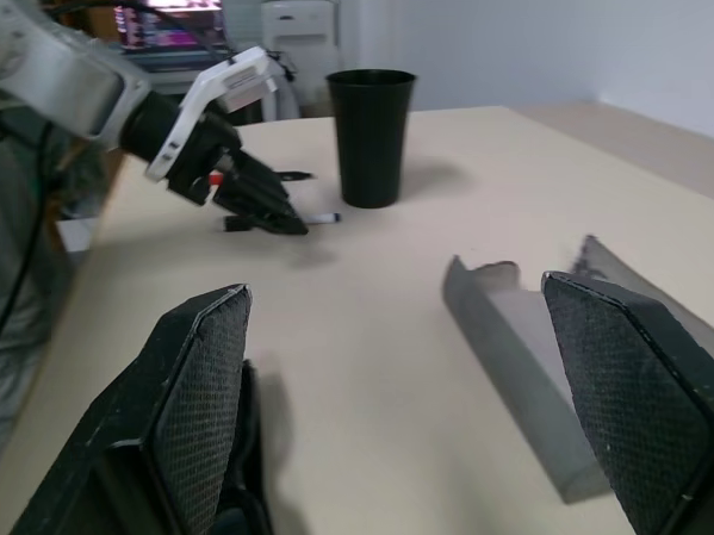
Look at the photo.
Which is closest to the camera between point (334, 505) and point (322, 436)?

Point (334, 505), by the look of it.

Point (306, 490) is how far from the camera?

20.0 centimeters, roughly.

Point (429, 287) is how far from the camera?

Maybe 33.1 centimeters.

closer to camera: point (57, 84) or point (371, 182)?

Point (57, 84) is closer.

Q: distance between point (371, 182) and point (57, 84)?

24.9 centimeters

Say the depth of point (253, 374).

About 23.7 centimeters from the camera.

